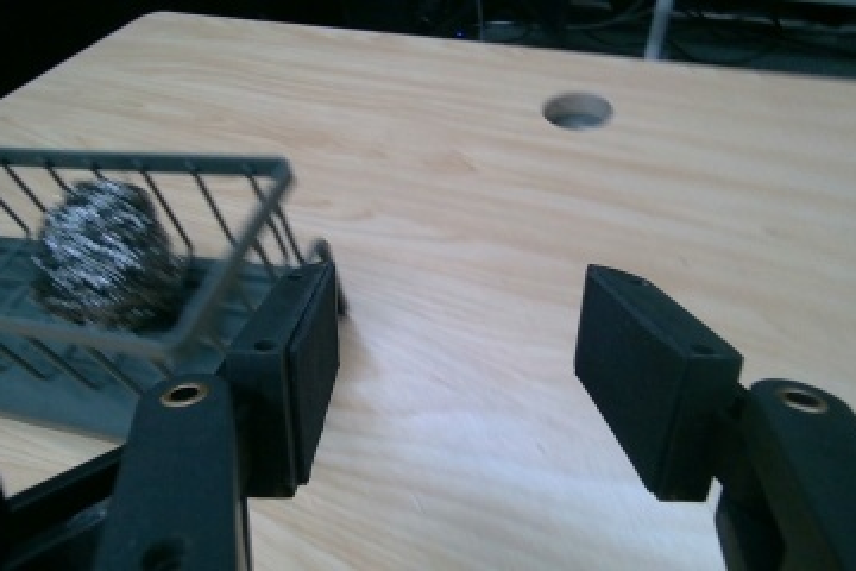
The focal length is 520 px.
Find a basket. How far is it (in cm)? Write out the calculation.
Location: (67, 377)
Opposite edges: (110, 433), (121, 153)
Size in pixels = √((121 − 110)² + (433 − 153)²) = 280 px
True size ≈ 12.8 cm
Depth = focal length × true size / size in pixels = 520 × 12.8 / 280 = 23.8 cm
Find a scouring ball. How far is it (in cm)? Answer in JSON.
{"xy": [108, 281], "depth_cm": 21.5}
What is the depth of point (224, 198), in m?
0.359
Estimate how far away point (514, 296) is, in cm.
27.5
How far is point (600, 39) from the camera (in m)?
1.858
